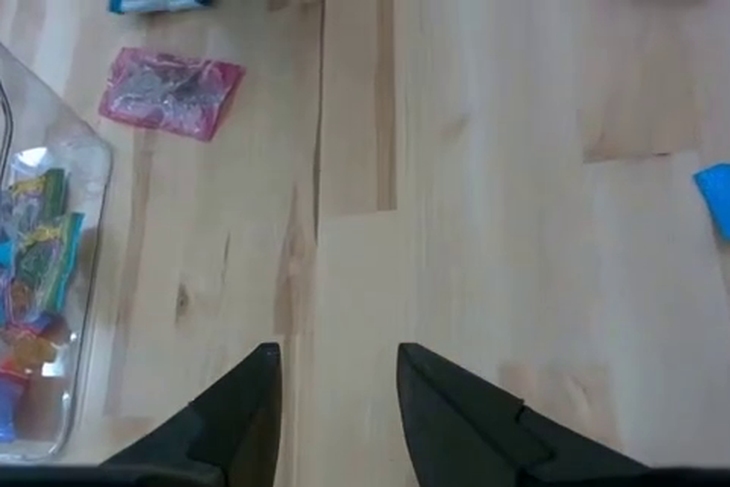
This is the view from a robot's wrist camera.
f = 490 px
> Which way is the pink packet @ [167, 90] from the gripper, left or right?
Left
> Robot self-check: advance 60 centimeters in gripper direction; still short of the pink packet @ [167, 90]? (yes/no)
No
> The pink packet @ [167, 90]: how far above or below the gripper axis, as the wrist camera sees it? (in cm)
Up 6.2 centimeters
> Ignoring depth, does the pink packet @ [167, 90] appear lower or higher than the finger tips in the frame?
Higher
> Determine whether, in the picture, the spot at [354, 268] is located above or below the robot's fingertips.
Above
